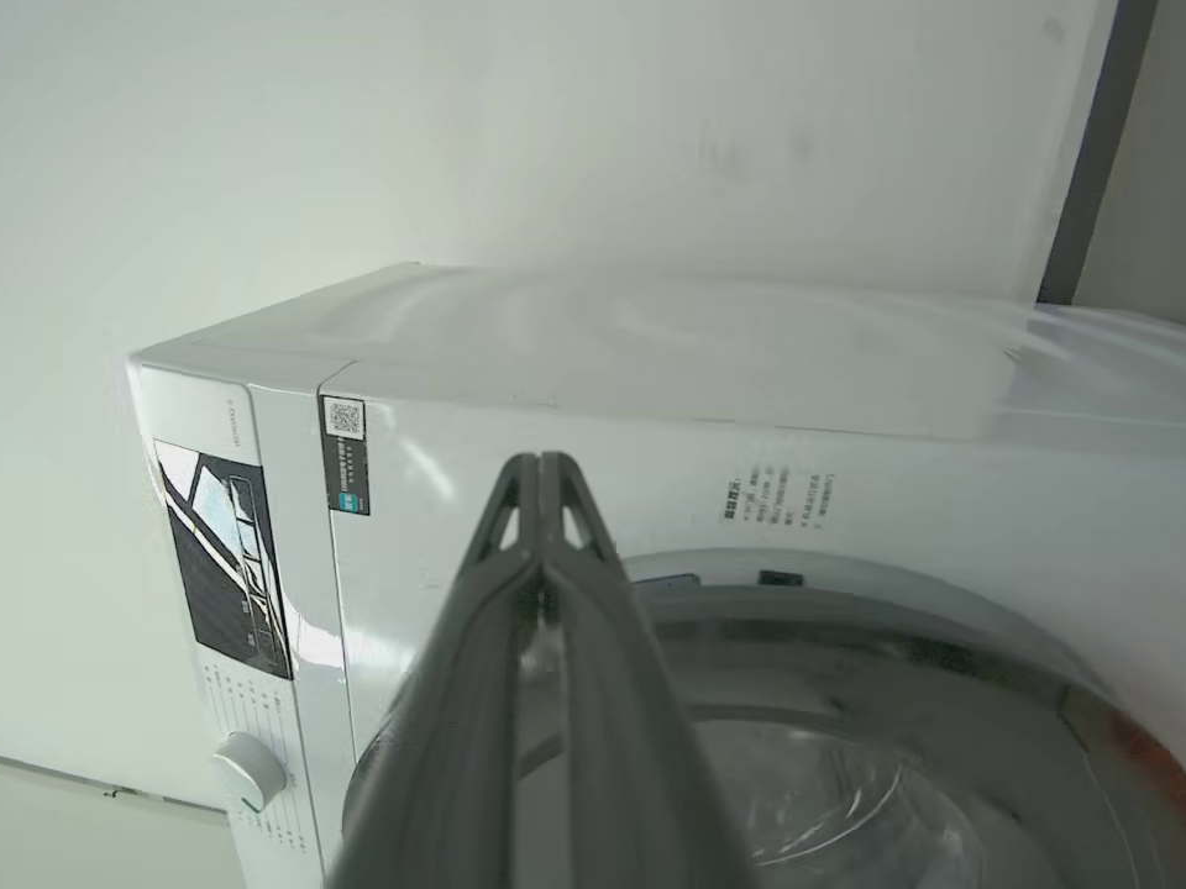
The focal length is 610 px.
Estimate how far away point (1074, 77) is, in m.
0.671
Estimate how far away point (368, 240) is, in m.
0.905
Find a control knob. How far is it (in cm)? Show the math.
Position in the image: (247, 772)
Endpoints: (220, 746), (274, 794)
Apparent span = √((274 − 220)² + (794 − 746)²) = 72 px
Real span ≈ 5.2 cm
Distance = focal length × real span ÷ apparent span = 610 × 5.2 ÷ 72 = 44.1 cm
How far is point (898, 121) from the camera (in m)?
0.723
